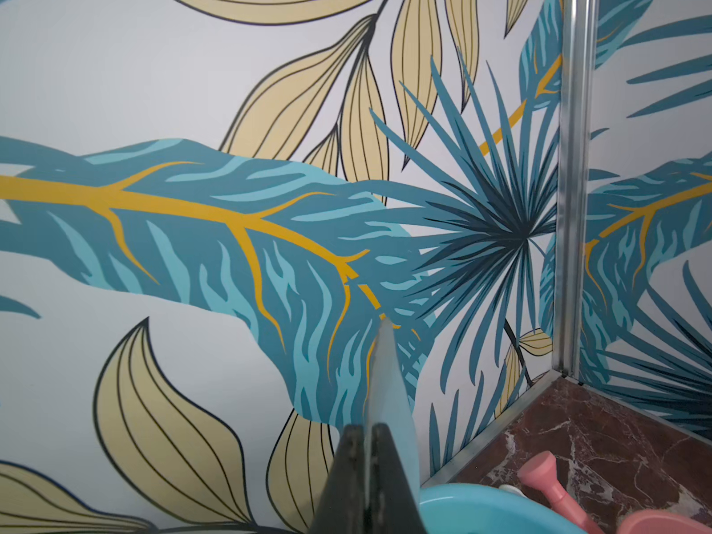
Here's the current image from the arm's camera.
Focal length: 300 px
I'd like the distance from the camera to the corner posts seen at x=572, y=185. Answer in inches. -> 19.5 inches
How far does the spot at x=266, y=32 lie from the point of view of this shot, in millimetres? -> 255 millimetres
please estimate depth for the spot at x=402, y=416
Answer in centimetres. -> 10.7 centimetres
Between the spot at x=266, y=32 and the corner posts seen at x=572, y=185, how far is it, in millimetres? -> 506 millimetres
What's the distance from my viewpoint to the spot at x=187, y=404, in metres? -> 0.265 metres
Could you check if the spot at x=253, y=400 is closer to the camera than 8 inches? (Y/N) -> N
